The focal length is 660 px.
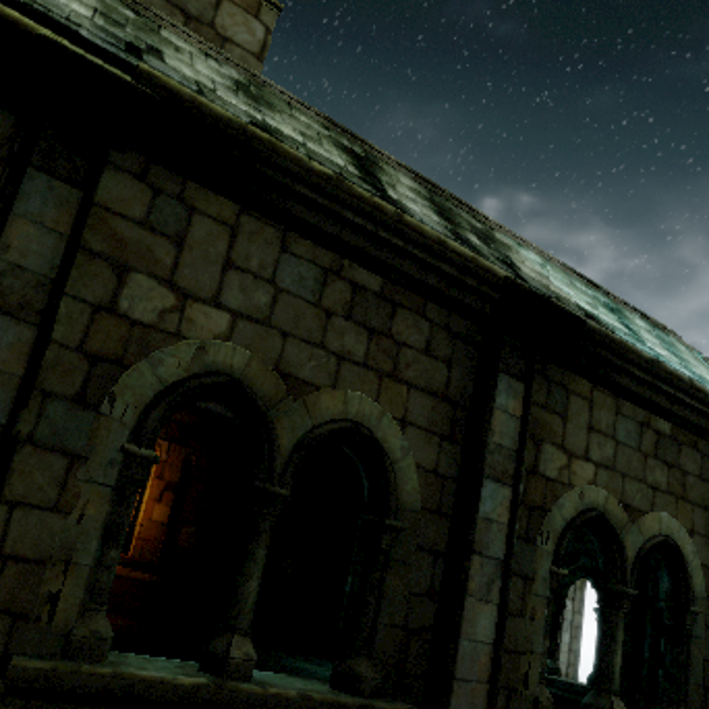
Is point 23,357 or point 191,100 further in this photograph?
point 191,100

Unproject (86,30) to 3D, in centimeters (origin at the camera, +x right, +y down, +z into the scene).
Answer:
(-179, -214, 445)

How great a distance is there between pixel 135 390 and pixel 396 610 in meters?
2.42

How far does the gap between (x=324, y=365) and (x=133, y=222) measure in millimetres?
1588

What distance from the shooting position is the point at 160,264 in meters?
4.13

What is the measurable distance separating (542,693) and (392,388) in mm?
2837

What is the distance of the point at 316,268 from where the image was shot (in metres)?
4.82

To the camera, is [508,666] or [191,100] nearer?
[191,100]

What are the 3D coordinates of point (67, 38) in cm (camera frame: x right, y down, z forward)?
(-181, -197, 420)

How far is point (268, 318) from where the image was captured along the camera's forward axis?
4525 mm

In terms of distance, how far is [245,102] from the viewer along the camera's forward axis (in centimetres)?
568

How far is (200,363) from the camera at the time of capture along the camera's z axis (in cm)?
416

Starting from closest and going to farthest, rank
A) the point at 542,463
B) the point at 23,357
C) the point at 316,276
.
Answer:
the point at 23,357 < the point at 316,276 < the point at 542,463

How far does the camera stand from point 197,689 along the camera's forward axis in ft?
11.8

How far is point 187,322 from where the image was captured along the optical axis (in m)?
4.17

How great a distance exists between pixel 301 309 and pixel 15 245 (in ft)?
6.10

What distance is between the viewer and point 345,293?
4.93 m

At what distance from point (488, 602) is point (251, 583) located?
75.9 inches

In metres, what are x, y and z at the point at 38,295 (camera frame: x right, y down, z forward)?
(-1.81, -0.33, 3.71)

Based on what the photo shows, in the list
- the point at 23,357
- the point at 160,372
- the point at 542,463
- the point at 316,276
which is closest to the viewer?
the point at 23,357

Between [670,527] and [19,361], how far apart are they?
617cm

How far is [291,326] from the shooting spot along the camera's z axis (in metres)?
4.61
